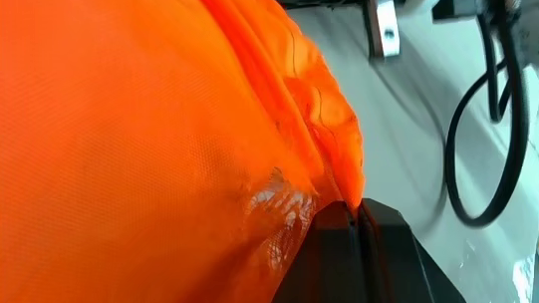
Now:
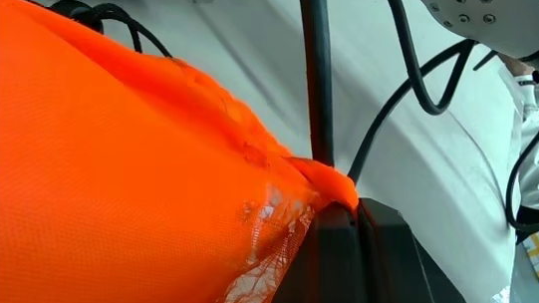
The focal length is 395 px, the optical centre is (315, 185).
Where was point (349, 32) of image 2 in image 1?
out of view
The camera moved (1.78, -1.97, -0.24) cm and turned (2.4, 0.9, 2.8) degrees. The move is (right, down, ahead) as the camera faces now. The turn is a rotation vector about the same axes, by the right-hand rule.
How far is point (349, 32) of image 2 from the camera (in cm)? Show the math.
Same point in image 1: out of view, so can't triangulate
Estimated depth: about 29.0 cm
